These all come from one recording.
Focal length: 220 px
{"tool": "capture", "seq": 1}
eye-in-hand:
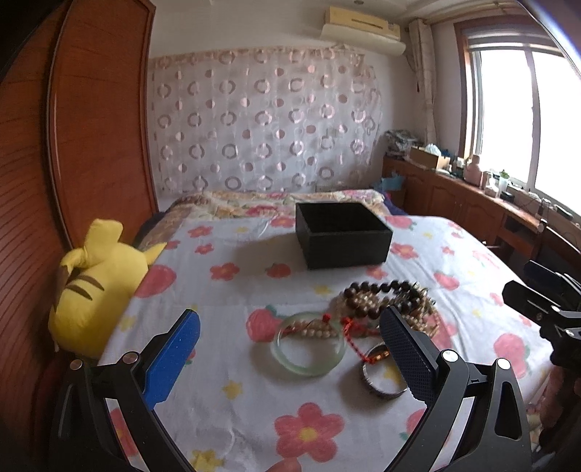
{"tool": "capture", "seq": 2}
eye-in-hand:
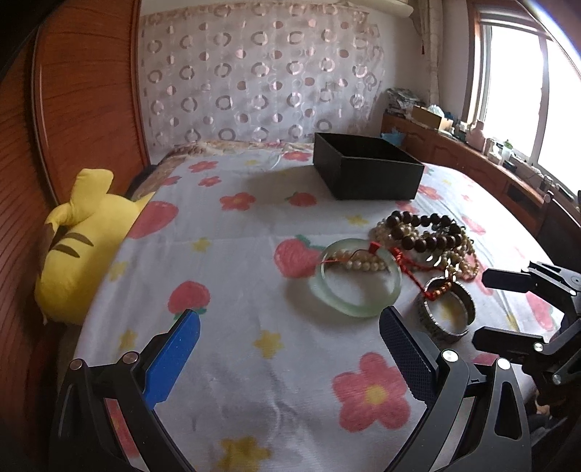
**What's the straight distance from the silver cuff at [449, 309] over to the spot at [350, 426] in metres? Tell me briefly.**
Roughly 0.13 meters in a straight line.

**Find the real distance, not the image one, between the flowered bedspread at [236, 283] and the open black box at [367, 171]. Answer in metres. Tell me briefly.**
Estimated: 0.19 meters.

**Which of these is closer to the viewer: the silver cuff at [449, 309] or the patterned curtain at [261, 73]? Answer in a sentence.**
The silver cuff is nearer the lens.

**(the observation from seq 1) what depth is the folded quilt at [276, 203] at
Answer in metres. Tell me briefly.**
Close to 1.34 meters.

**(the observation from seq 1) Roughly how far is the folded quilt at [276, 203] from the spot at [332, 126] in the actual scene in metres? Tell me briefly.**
Estimated: 1.17 meters.

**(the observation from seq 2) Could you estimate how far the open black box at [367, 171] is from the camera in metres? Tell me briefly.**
Roughly 0.24 meters from the viewpoint.

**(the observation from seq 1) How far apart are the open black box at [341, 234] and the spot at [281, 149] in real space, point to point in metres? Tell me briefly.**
1.93 meters

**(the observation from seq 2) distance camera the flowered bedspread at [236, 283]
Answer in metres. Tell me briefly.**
Depth: 0.17 meters.

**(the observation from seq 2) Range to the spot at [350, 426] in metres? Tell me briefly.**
Roughly 0.09 meters.

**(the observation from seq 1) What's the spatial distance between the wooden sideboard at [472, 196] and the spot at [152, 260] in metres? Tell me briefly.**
Estimated: 1.76 meters.

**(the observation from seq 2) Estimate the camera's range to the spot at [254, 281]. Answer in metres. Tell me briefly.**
0.17 meters, roughly.

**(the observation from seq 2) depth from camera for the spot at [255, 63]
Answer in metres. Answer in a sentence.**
The depth is 1.42 meters.

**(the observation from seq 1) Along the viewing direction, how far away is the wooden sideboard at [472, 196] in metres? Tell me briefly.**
Estimated at 1.10 meters.

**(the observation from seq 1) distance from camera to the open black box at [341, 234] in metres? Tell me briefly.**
About 0.29 meters from the camera.

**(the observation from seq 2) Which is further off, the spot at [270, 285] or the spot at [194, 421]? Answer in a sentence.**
The spot at [270, 285] is farther.

